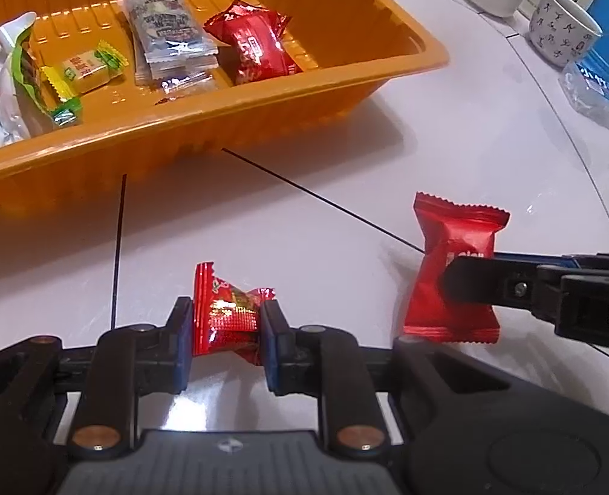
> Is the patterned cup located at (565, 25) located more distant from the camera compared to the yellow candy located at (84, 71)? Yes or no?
yes
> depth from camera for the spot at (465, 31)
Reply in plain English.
Maybe 41.3 centimetres.
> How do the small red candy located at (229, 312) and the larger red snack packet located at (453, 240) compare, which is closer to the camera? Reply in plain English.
The closer one is the small red candy.
